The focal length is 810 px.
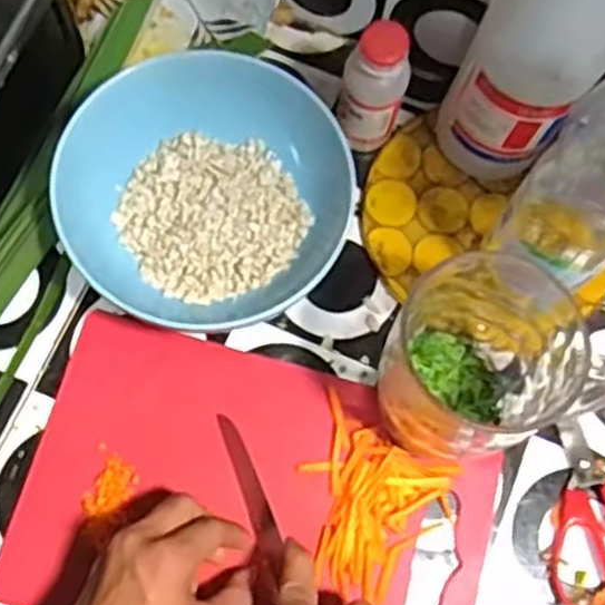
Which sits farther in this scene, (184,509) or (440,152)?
(440,152)

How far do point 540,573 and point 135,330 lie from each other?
289mm

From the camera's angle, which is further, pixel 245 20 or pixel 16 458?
pixel 245 20

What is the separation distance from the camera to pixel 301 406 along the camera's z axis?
503mm

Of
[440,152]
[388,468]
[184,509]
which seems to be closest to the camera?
[184,509]

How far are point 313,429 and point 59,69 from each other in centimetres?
28.1

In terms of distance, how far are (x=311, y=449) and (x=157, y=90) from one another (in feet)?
0.776

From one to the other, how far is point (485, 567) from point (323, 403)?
5.41 inches

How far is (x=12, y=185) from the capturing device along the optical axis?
1.706 feet

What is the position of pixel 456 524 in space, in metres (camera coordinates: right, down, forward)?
(0.093, 0.134, 0.491)

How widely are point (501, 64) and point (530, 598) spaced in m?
0.309

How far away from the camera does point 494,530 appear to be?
0.494 m

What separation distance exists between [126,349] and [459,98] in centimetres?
26.0

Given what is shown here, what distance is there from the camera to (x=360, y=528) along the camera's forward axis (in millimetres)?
473

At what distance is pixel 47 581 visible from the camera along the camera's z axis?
466 millimetres

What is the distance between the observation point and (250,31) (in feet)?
1.859

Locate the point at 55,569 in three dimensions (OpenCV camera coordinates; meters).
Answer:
(-0.144, 0.156, 0.467)

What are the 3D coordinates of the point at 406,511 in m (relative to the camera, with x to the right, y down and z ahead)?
(0.061, 0.124, 0.481)

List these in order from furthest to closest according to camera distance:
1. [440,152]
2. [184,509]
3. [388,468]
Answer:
[440,152] > [388,468] > [184,509]

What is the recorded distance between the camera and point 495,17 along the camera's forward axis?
17.42 inches

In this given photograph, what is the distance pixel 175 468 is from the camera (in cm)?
48.8

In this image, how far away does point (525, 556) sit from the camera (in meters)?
0.490

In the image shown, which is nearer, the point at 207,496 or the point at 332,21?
the point at 207,496
